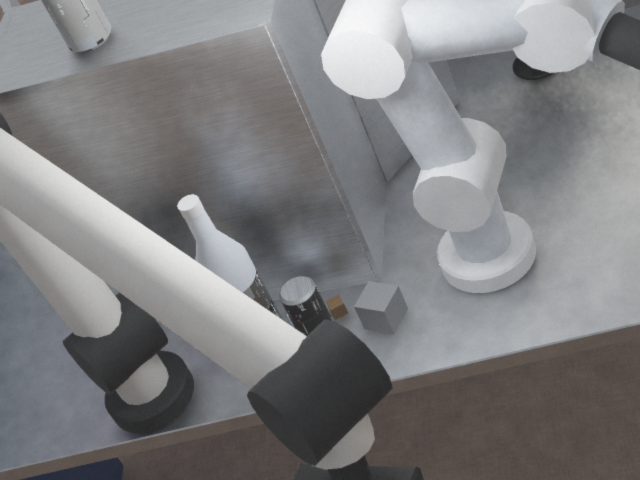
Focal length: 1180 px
Find the distance between the block at (337, 307) and the cube at (381, 307). [metres]
Answer: approximately 0.09 meters
Is the spot at pixel (321, 180) farther from the camera than the spot at pixel (456, 68), or is it the other way around?
Answer: the spot at pixel (456, 68)
For this image, is the cube at (381, 307) less than 1 meter away from the camera? Yes or no?
Answer: no
How far from the spot at pixel (382, 192) is the spot at pixel (321, 180) (metres)?
Answer: approximately 0.27 meters
Estimate the camera's range to the block at (337, 307). [metres]
Answer: approximately 1.74 meters
Is the spot at pixel (142, 213) set back farther from the camera than the spot at pixel (450, 403)? Yes or no?
Answer: no
